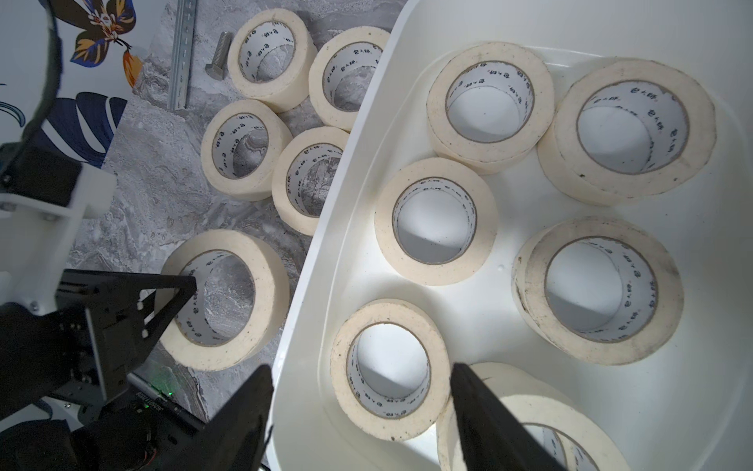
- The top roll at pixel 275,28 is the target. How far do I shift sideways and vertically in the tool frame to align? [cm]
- It's 12.5 cm left and 15.8 cm up.
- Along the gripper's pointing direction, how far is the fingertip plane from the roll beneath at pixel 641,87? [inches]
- Around 8.2 in forward.
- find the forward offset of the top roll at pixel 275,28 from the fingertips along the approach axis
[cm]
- 37.7 cm ahead.
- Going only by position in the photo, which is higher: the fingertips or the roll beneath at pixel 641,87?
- The roll beneath at pixel 641,87 is higher in the photo.
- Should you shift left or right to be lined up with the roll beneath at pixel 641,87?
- It's right for the roll beneath at pixel 641,87.
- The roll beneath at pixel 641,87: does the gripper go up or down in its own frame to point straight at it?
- It's up in the gripper's frame.
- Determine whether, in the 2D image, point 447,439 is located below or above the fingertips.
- Point 447,439 appears below the fingertips in the 2D image.
